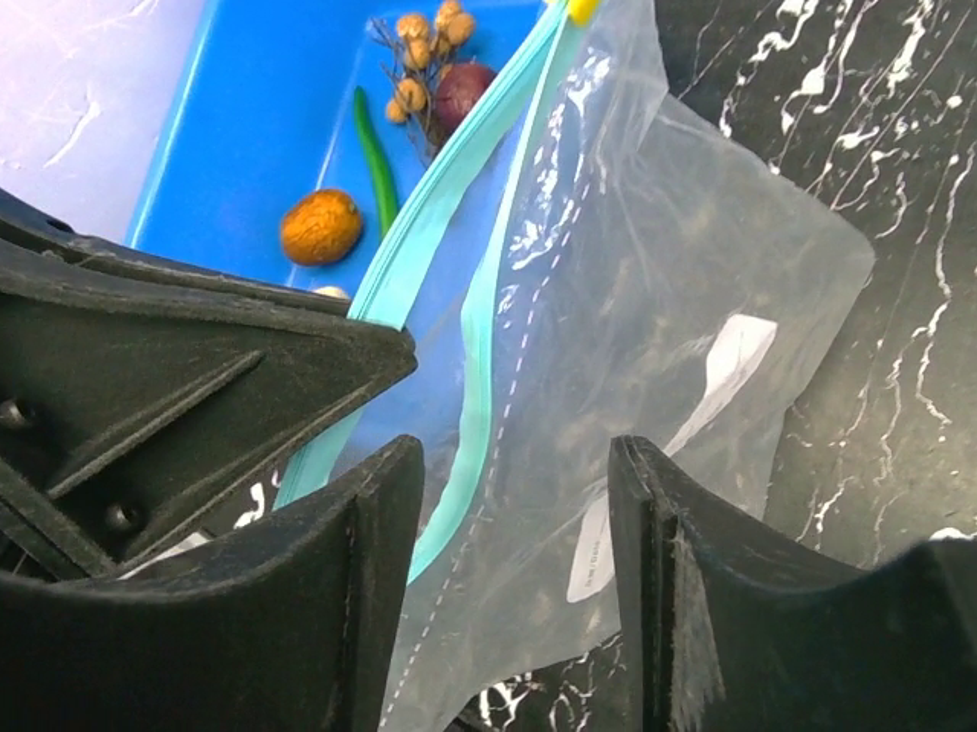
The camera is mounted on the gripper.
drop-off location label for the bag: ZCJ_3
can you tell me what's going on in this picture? a black gripper is at a clear zip bag with a teal seal lying on a dark marbled surface, next to a blue tray holding a few small items like a green pod and a round brownish-orange object.
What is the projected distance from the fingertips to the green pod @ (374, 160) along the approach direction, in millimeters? 388 millimetres
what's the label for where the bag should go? the bag should go to ZCJ_3.
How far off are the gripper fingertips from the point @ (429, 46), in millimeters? 439 millimetres
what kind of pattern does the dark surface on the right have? white marble-like veins on black
